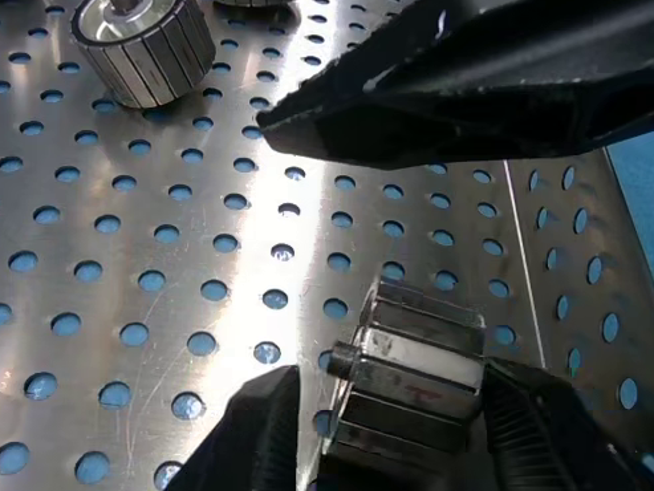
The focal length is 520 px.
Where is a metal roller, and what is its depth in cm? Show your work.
Pixel: (142, 35)
Edges: (93, 65), (201, 11)
Size in the image = √((201 − 93)² + (65 − 11)²) = 121 px
Physical size ≈ 3.6 cm
Distance from the camera = focal length × physical size / size in the image = 520 × 3.6 / 121 = 15.5 cm
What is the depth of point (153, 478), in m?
0.109
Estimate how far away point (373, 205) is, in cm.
15.6
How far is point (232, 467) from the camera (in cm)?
7.1
